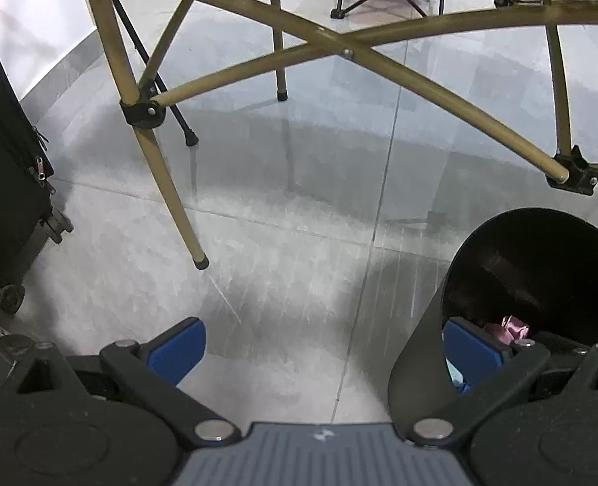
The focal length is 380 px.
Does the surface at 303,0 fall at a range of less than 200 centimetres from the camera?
Yep

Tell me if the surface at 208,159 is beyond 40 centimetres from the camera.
Yep

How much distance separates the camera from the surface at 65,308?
Approximately 55.1 centimetres

